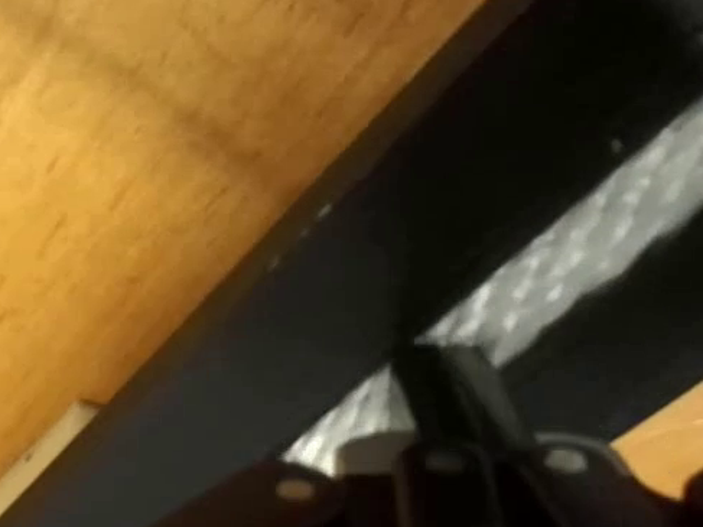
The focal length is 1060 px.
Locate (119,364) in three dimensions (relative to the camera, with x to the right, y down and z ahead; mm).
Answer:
(-57, 25, 254)

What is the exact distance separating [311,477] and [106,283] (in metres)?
0.13

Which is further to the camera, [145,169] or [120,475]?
[145,169]

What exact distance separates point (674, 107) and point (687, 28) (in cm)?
1.1

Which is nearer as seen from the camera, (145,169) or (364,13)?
(364,13)

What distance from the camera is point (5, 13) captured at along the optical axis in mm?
202

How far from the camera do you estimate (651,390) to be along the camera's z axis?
0.586ft

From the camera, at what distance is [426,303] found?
16.9cm

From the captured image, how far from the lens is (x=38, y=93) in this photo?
212 millimetres

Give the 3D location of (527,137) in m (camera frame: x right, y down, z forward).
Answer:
(0.024, -0.017, 0.152)

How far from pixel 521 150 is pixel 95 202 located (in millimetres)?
108

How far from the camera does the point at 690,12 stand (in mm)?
141

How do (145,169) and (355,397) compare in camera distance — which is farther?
(145,169)

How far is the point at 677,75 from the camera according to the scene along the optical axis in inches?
5.76

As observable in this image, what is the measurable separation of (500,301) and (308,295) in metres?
0.03

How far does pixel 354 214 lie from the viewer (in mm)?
160

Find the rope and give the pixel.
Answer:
(684, 162)

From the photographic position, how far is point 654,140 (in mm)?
152
